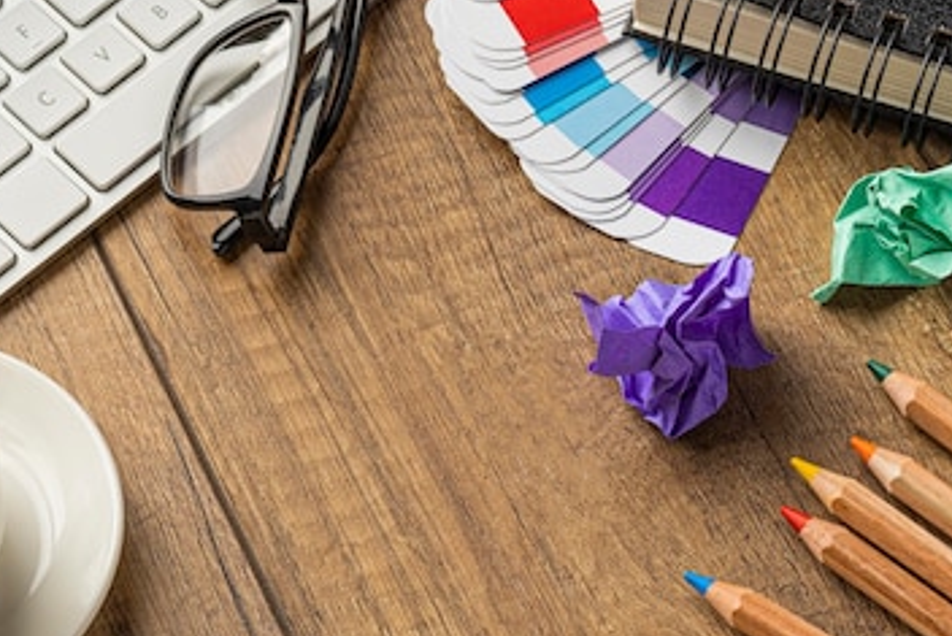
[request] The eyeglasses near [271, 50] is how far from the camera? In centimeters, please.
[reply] 95.1 centimeters
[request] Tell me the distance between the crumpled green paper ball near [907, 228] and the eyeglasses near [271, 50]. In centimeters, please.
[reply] 17.6 centimeters
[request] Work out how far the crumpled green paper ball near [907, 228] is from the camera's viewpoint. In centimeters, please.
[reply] 91.3 centimeters
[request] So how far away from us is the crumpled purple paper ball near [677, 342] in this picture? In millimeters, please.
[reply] 889 millimeters
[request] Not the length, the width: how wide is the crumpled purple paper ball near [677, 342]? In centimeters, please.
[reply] 4.1 centimeters
